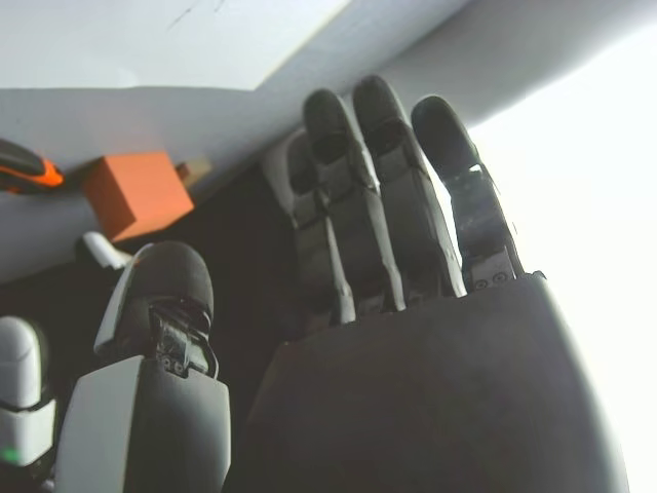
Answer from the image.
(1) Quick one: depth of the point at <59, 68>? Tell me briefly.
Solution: Close to 156 mm.
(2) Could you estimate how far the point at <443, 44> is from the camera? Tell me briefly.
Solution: I'd say 346 mm.
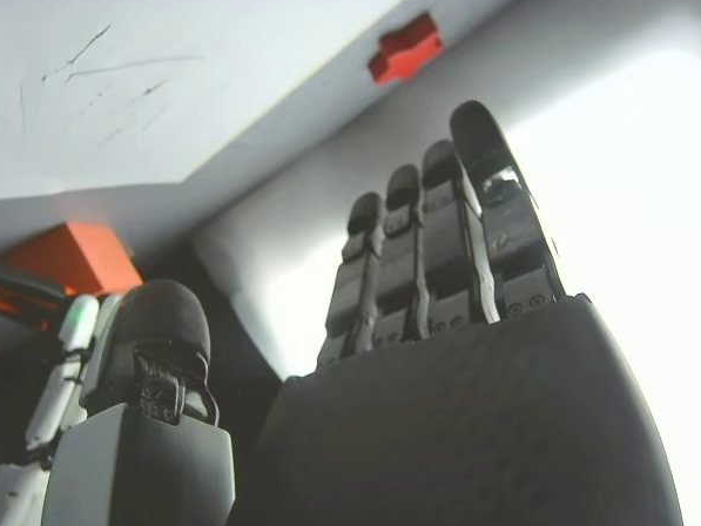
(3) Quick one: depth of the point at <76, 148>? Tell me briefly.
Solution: Close to 215 mm.
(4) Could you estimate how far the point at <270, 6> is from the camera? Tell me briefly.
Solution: I'd say 186 mm.
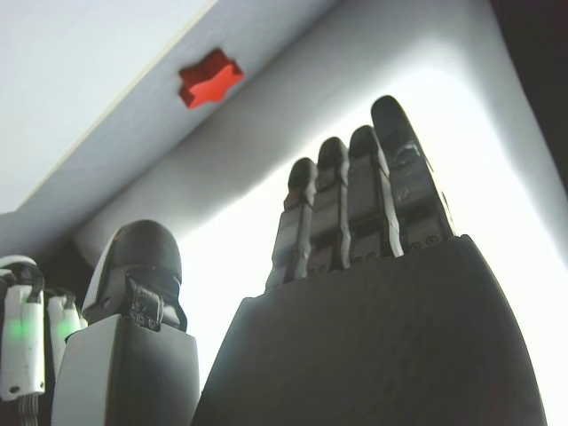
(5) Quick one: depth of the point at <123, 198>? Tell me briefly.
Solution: Close to 434 mm.
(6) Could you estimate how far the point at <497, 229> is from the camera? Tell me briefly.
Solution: I'd say 374 mm.
